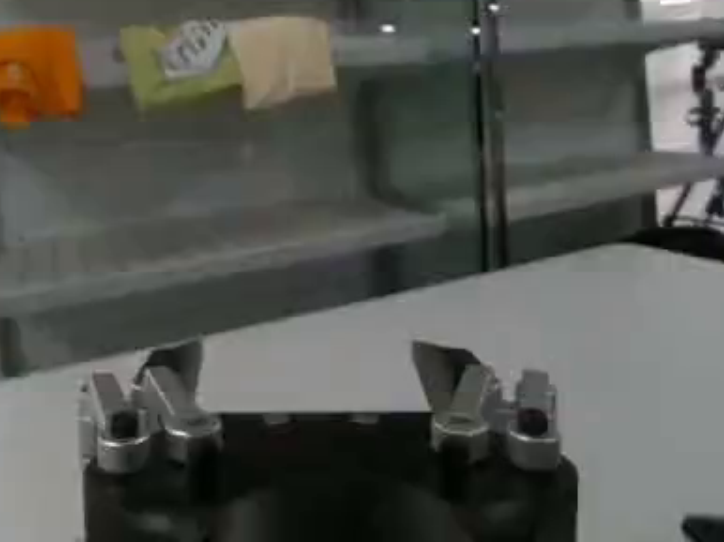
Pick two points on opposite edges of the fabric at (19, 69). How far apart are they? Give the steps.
Physical size ≈ 15.1 cm
Edges: (13, 30), (28, 122)
Size in pixels = √((28 − 13)² + (122 − 30)²) = 93 px
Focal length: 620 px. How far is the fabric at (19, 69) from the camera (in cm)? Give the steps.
Depth = focal length × physical size ÷ size in pixels = 620 × 15.1 ÷ 93 = 100.7 cm
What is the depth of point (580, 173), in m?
1.656
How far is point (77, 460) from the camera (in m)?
0.398
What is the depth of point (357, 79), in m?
1.564
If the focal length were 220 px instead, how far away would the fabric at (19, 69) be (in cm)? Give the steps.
Depth = focal length × physical size ÷ size in pixels = 220 × 15.1 ÷ 93 = 35.7 cm
